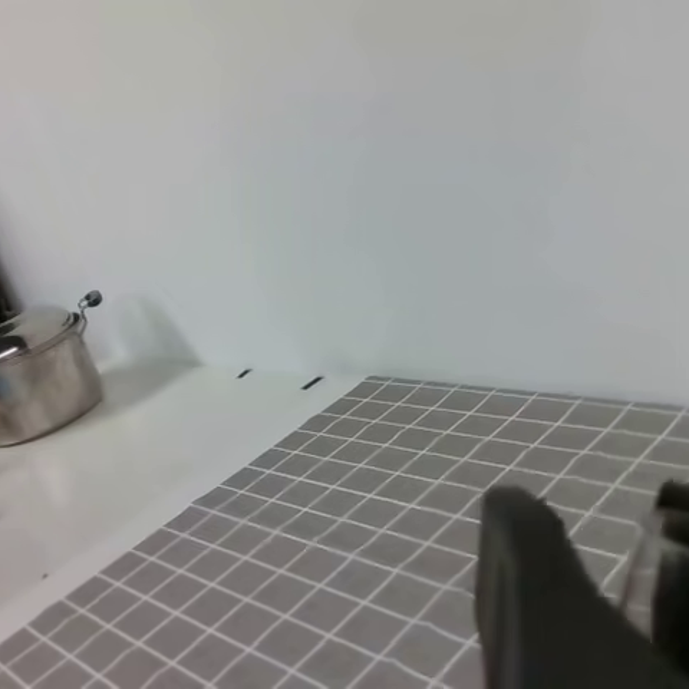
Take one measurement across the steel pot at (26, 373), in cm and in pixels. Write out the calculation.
Real span: about 18.1 cm
Edges: (5, 320), (50, 430)
Span in pixels = sqrt((50 - 5)^2 + (430 - 320)^2) = 119 px
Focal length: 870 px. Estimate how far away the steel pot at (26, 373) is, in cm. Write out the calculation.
Depth = focal length * real span / span in pixels = 870 * 18.1 / 119 = 132.3 cm
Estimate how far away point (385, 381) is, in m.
1.011
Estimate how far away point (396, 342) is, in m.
0.987
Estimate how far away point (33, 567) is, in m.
0.862
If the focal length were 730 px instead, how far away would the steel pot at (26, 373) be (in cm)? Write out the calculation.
Depth = focal length * real span / span in pixels = 730 * 18.1 / 119 = 111.0 cm
